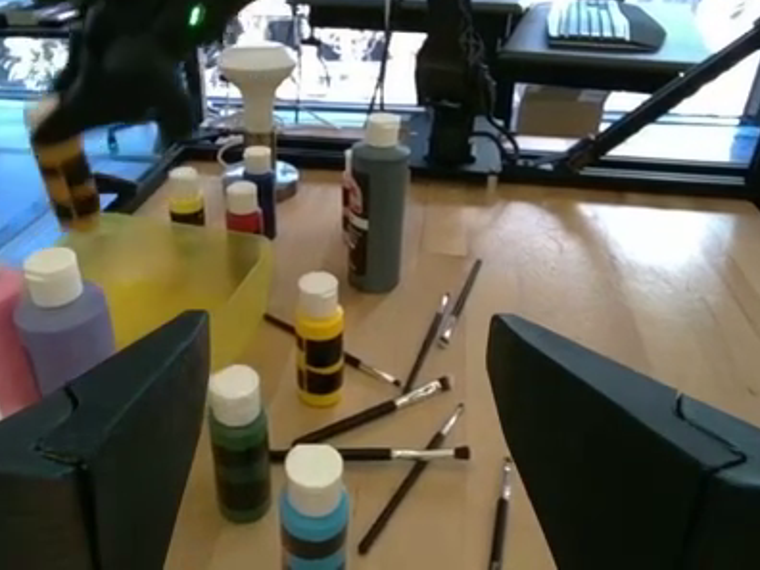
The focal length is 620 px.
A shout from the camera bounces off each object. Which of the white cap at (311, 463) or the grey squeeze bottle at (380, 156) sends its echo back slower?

the grey squeeze bottle

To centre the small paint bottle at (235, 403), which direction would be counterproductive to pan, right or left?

right

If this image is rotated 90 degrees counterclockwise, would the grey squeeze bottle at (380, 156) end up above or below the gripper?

above

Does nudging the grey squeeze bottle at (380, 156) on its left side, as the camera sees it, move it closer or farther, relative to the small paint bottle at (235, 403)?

farther

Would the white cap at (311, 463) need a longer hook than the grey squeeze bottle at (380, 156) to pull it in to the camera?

no

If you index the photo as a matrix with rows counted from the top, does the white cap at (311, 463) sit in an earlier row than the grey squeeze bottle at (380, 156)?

no

